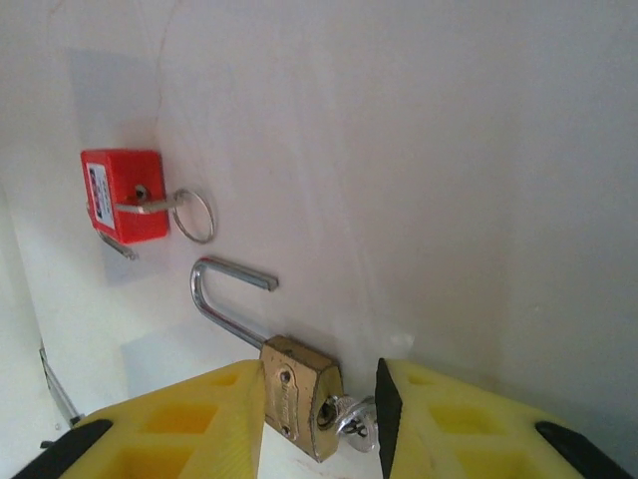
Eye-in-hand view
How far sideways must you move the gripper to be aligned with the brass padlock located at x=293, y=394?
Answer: Left: 0.8cm
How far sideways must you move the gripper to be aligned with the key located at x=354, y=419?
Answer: Right: 0.9cm
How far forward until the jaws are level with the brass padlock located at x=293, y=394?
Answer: 1.2cm
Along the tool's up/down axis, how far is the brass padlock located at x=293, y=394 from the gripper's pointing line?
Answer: Down: 1.8cm
